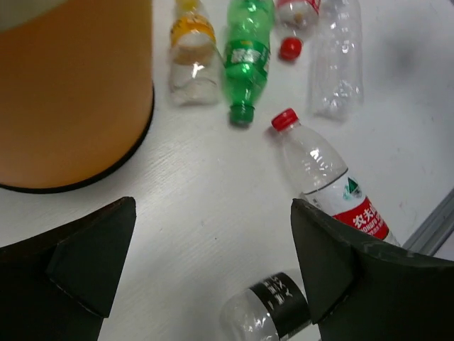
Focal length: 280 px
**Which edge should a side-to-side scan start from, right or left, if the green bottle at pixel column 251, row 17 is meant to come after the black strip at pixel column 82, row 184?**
left

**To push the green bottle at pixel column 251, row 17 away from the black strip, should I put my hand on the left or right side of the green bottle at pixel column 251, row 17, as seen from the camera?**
left

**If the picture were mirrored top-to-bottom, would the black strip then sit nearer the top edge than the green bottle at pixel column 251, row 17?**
yes

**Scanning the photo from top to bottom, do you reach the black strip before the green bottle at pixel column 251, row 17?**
no

